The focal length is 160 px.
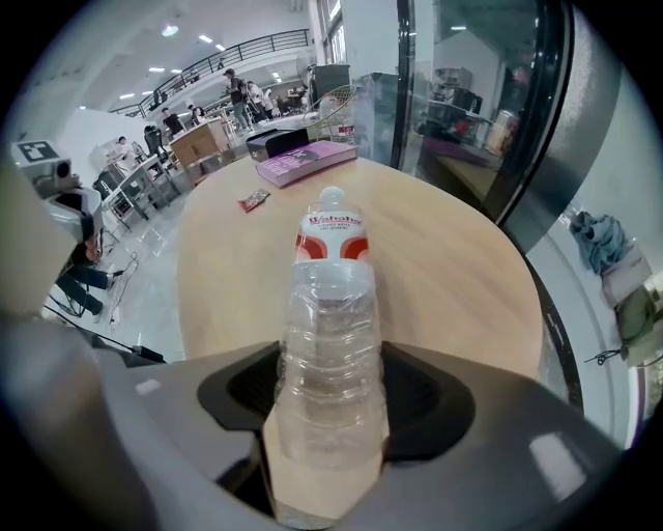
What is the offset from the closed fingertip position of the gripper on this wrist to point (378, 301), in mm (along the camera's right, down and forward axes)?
(56, -18, 49)

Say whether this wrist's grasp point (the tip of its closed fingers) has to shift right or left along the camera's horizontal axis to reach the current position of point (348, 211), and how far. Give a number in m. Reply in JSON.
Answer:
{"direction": "right", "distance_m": 0.019}

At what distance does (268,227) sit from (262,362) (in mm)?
218

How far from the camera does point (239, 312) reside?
16.2 cm

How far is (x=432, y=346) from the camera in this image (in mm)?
122

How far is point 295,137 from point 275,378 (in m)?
0.555

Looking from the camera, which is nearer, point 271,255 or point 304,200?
point 271,255

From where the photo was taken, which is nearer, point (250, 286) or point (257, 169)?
point (250, 286)

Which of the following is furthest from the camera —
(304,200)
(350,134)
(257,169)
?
(350,134)

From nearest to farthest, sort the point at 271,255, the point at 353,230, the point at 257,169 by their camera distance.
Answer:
the point at 353,230 → the point at 271,255 → the point at 257,169

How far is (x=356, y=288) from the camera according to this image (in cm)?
8.9

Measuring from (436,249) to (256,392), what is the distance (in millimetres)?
232

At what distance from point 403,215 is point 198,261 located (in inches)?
13.66

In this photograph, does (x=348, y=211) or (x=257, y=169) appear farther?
(x=257, y=169)

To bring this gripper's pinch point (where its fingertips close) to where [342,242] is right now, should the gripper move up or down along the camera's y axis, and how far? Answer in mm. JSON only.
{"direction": "up", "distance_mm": 69}

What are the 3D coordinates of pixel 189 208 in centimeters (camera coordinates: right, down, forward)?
(-42.1, -17.3, 35.3)

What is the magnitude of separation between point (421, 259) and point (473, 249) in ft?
0.311

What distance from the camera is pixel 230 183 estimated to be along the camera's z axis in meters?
0.397

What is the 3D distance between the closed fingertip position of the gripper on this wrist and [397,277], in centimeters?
11.1

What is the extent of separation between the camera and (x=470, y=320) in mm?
128

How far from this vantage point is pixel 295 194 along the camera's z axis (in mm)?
294

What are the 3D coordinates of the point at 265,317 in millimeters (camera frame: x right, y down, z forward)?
(-70, 54, 157)

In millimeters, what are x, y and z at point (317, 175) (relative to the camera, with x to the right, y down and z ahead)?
(-32, -214, 334)

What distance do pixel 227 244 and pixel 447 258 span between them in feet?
1.079

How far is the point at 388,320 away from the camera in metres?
0.143

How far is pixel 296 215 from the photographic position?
0.252 metres

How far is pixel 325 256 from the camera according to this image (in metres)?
0.094
